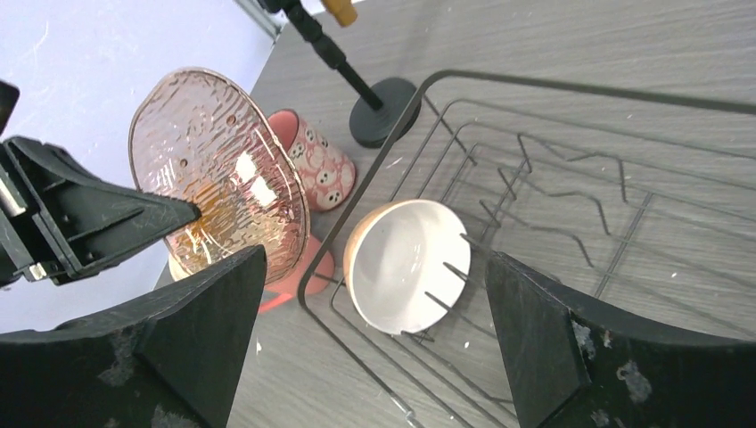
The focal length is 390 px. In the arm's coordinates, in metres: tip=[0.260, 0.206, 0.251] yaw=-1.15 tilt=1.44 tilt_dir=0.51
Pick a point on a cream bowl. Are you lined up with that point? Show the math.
Cream bowl: pixel (406, 263)
Spot straight below the gripper: (531, 357)
Gap right in the image: about -0.086 m
Gap up in the image: about 0.086 m
Image right, in the arm's axes = (cos(yaw), sin(yaw)) = (cos(-1.15), sin(-1.15)) = (0.408, -0.913)
Image up, in the arm's axes = (-sin(yaw), cos(yaw)) = (0.913, 0.408)
Move = gap right * image right + gap up * image up = -0.086 * (0.408, -0.913) + 0.086 * (0.913, 0.408) = (0.043, 0.114) m
Goal = tip + move = (0.260, 0.206) + (0.043, 0.114) = (0.303, 0.320) m
Distance to move = sqrt(0.043^2 + 0.114^2) = 0.122 m
Lined up (within 0.02 m)? 0.122 >= 0.02, so no
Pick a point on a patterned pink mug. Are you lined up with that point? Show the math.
Patterned pink mug: pixel (317, 160)
Spot straight below the gripper: (531, 357)
Gap right in the image: about -0.182 m
Gap up in the image: about 0.226 m
Image right, in the arm's axes = (cos(yaw), sin(yaw)) = (cos(-1.15), sin(-1.15)) = (0.408, -0.913)
Image up, in the arm's axes = (-sin(yaw), cos(yaw)) = (0.913, 0.408)
Move = gap right * image right + gap up * image up = -0.182 * (0.408, -0.913) + 0.226 * (0.913, 0.408) = (0.132, 0.258) m
Goal = tip + move = (0.260, 0.206) + (0.132, 0.258) = (0.392, 0.464) m
Distance to move = sqrt(0.132^2 + 0.258^2) = 0.290 m
Lined up (within 0.02 m)? 0.290 >= 0.02, so no
